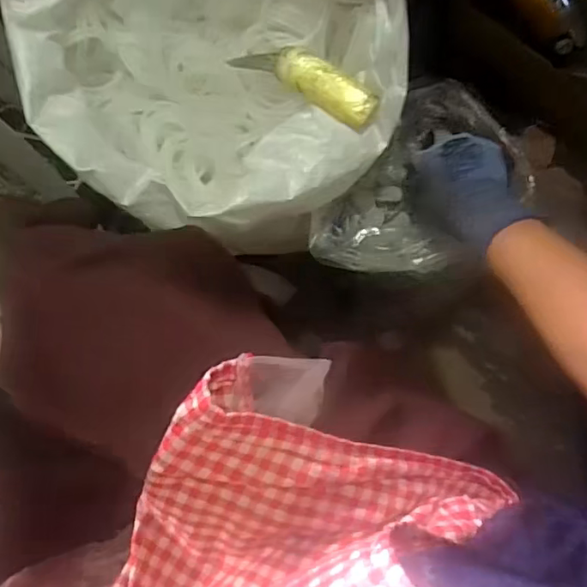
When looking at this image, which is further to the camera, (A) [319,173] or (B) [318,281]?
(B) [318,281]

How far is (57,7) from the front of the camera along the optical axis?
1.665ft

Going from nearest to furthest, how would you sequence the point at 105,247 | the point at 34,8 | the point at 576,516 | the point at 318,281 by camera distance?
1. the point at 105,247
2. the point at 576,516
3. the point at 34,8
4. the point at 318,281

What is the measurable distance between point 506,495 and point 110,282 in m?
0.33

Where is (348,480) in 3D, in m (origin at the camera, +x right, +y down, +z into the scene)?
(0.037, 0.126, 0.373)

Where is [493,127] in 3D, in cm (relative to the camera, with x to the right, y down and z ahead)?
(19.8, -16.5, 54.7)

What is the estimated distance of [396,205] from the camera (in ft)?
2.02

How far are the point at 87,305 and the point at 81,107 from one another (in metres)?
0.28

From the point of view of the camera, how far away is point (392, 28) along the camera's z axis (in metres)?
0.50

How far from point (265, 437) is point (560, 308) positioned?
23.5 centimetres

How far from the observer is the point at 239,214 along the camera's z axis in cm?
50.3

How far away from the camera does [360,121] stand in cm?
51.6

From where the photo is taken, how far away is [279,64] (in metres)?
0.52

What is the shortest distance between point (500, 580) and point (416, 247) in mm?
382

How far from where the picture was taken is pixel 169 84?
54.1cm

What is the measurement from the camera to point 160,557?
408 mm

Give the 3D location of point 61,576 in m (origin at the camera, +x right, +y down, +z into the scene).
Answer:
(-0.169, 0.206, 0.402)

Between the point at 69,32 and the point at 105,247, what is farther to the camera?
the point at 69,32

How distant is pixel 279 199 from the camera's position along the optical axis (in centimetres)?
50.4

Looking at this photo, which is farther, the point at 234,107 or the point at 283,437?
the point at 234,107

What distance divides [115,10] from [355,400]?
0.43 m

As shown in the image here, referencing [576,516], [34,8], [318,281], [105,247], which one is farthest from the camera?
[318,281]

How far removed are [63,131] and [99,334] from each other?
26.1cm
